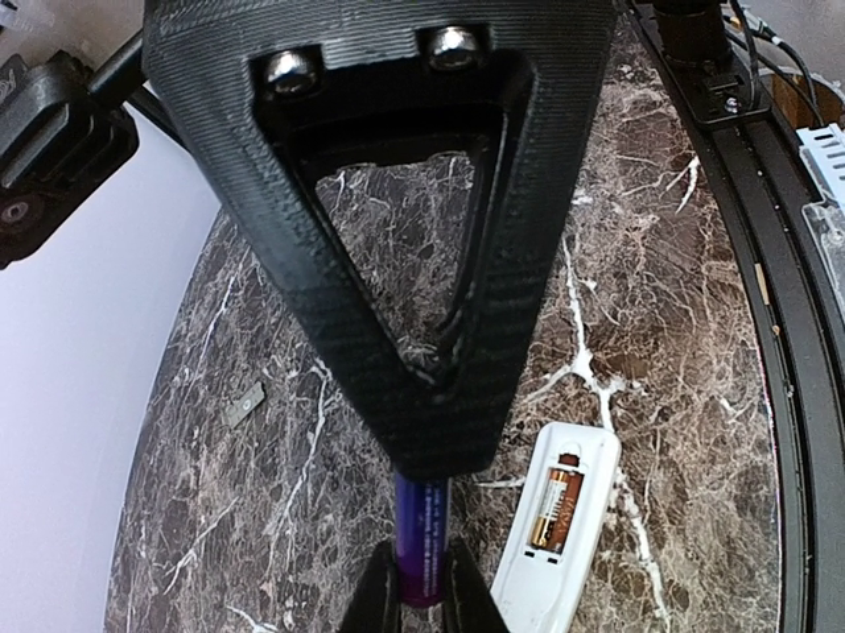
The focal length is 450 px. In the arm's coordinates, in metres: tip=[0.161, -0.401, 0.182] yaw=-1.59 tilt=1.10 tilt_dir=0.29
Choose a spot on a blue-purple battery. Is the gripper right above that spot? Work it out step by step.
Blue-purple battery: at (420, 501)
Going straight down, the gripper lands at: (574, 562)
Error right in the picture ≈ 0.015 m (as if seen from straight overhead; perspective puts the point's pixel left of the landing spot)
Error up in the picture ≈ 0.008 m
Picture right, in the arm's axes = (cos(yaw), sin(yaw)) = (cos(-1.59), sin(-1.59)) = (-0.019, -1.000)
Picture up, in the arm's axes = (-sin(yaw), cos(yaw)) = (1.000, -0.019)
Move = error right × picture right + error up × picture up = 0.015 × (-0.019, -1.000) + 0.008 × (1.000, -0.019) = (0.008, -0.015) m
Goal = tip + move = (0.161, -0.401) + (0.008, -0.015) = (0.169, -0.416) m
Distance to move = √(0.008² + (-0.015)²) = 0.017 m
Lined up (within 0.02 m)? 0.017 < 0.02, so yes
